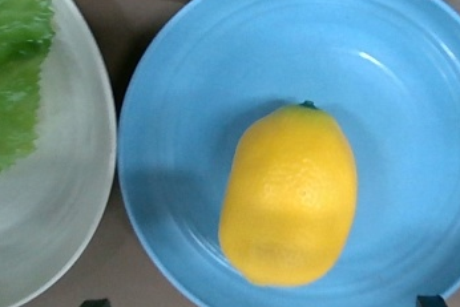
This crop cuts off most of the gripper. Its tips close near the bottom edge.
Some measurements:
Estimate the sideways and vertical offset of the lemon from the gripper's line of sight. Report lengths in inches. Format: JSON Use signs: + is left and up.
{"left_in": -0.3, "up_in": 0.8}

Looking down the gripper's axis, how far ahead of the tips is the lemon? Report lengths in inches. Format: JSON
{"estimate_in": 2.2}

